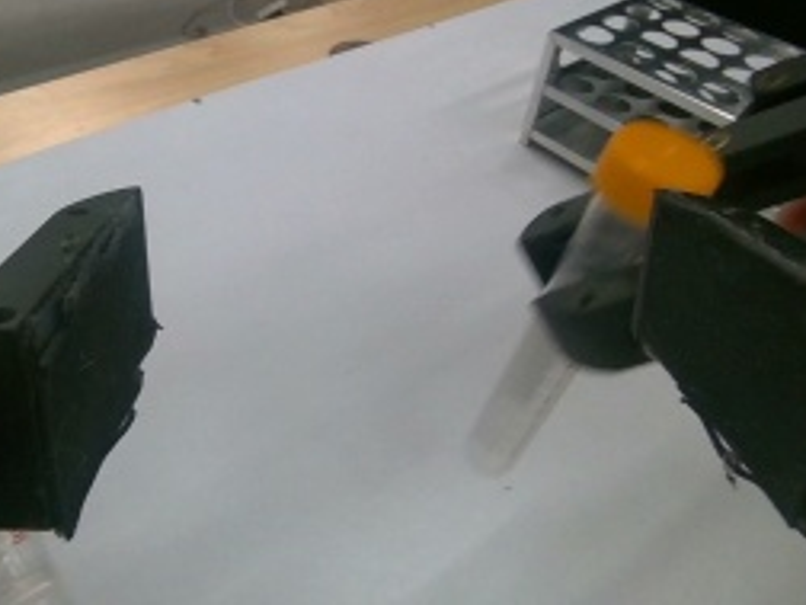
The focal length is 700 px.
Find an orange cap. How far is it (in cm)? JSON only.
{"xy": [654, 158], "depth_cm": 12.7}
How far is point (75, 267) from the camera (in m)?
0.077
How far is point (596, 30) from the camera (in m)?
0.364
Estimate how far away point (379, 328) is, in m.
0.303
